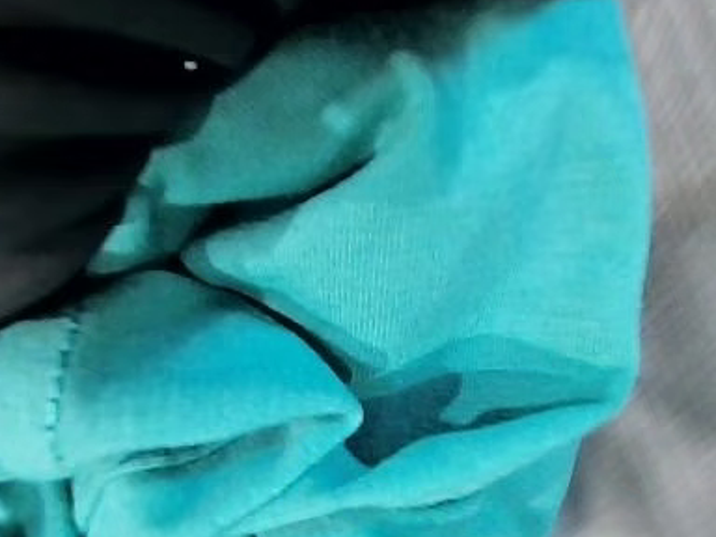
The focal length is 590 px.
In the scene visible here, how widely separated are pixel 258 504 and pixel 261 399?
1.4 cm

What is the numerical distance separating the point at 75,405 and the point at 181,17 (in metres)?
0.043

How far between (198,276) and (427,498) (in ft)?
0.137

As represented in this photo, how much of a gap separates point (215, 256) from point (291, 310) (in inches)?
0.45

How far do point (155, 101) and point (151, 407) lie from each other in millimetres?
33

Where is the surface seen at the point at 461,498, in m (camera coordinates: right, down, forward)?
(0.015, 0.034, 0.083)

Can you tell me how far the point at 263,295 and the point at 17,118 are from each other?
1.21 inches

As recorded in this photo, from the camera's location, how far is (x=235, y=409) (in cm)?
6.4

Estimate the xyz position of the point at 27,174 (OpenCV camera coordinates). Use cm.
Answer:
(-3.6, -1.0, 6.4)

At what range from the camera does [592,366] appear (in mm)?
86

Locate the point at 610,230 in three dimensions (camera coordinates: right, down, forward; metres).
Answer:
(0.030, -0.004, 0.074)

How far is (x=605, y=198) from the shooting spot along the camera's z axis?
7.4 centimetres

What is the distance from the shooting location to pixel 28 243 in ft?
0.232

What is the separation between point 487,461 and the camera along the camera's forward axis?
79 millimetres

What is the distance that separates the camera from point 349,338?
73 millimetres

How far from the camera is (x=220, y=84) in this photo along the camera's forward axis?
0.070 metres

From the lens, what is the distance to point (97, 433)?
0.208 feet

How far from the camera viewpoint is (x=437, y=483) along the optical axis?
75mm
